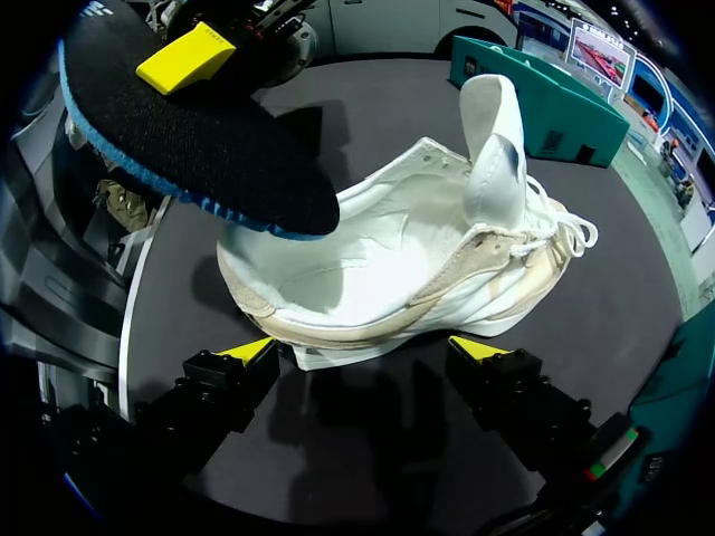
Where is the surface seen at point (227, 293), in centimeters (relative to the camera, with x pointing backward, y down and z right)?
(-21.0, 3.6, -13.6)

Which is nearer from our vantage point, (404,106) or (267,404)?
(267,404)

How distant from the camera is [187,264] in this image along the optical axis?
0.765 ft

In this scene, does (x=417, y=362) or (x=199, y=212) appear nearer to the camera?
(x=417, y=362)

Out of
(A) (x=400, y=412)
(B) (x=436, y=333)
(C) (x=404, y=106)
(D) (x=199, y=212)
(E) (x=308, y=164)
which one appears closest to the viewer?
(E) (x=308, y=164)

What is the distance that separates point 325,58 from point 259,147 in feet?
7.88

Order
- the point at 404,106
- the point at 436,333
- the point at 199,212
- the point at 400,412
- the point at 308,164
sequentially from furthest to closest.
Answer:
the point at 404,106
the point at 199,212
the point at 436,333
the point at 400,412
the point at 308,164

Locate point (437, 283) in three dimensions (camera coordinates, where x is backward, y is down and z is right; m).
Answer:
(-0.095, 0.011, 0.031)

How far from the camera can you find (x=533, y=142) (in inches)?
10.80

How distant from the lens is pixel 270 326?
0.10 meters

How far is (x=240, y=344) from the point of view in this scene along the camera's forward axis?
0.599ft

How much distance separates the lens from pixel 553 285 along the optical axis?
15.0 centimetres

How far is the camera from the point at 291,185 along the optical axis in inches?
3.29

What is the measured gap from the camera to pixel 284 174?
0.08 meters

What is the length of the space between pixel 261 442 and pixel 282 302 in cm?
14.7

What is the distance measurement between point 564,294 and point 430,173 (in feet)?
0.65

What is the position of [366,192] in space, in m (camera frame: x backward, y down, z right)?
(-0.135, -0.038, 0.003)

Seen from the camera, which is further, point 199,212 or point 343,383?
point 199,212

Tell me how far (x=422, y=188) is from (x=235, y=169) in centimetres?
10.8

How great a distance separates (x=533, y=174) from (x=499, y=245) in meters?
0.28

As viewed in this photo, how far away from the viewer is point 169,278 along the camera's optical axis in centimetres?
22.5

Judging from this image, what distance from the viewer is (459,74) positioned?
41.2 centimetres

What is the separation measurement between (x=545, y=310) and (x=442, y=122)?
0.33 meters
